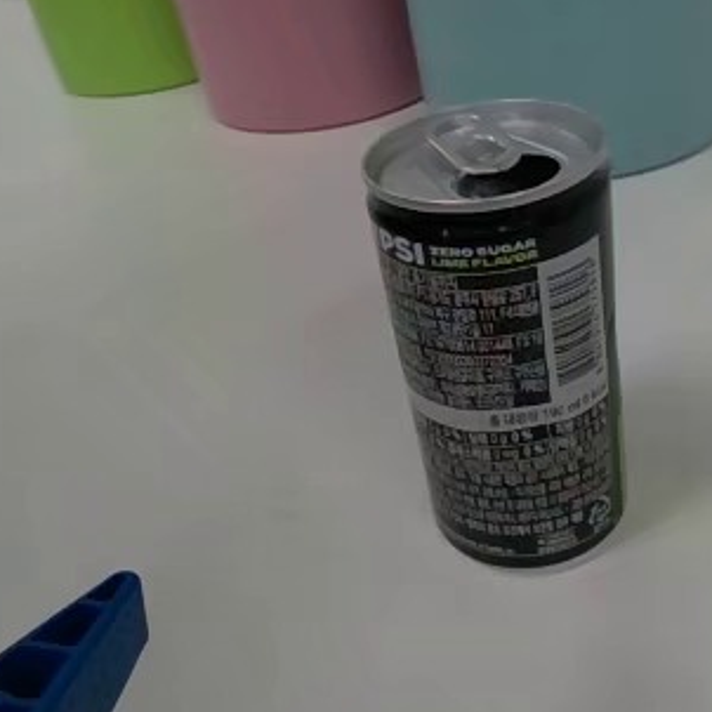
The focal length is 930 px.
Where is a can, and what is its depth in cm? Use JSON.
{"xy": [493, 255], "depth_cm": 18.2}
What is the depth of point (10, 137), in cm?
56.0
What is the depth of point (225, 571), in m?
0.244
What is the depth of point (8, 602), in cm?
24.4
